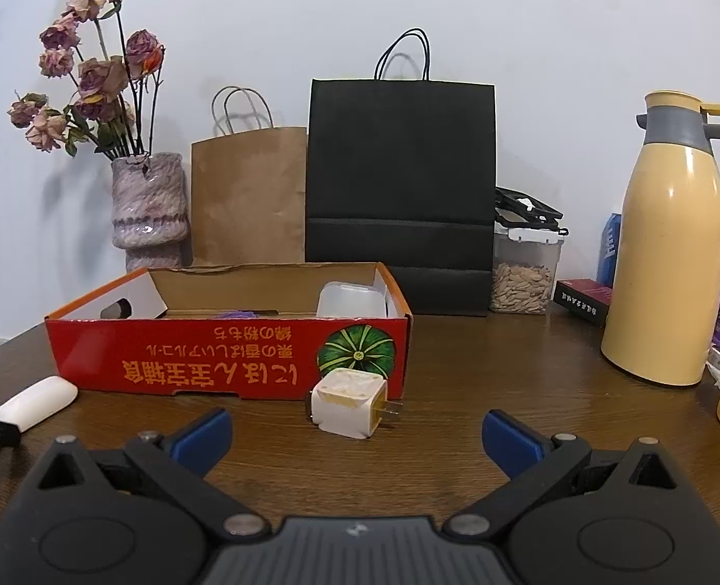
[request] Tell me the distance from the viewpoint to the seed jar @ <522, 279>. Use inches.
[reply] 20.4
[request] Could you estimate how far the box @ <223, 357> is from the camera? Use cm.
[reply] 28.2
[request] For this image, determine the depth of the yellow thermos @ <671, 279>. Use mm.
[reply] 288
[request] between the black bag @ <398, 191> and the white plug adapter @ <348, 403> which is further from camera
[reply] black bag
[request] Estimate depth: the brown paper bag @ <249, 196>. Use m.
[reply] 0.557
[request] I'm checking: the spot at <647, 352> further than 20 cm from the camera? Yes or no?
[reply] yes
